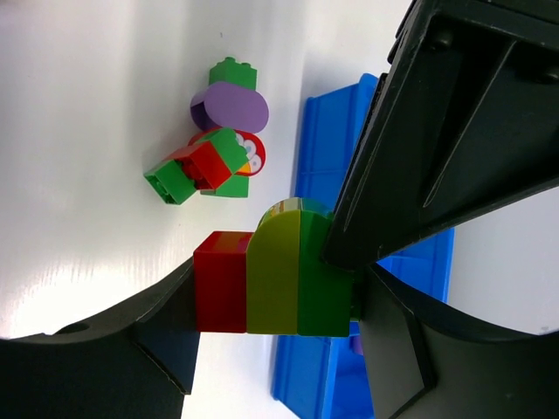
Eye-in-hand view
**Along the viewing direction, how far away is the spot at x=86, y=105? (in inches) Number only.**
10.0

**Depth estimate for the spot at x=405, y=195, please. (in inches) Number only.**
4.1

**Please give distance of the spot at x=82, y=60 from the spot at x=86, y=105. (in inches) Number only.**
1.3

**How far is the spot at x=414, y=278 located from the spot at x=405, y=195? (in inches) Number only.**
15.1

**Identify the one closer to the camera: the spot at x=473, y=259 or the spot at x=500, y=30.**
spot at x=500, y=30

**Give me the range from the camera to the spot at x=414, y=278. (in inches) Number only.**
17.8

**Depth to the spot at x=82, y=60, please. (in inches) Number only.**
9.9

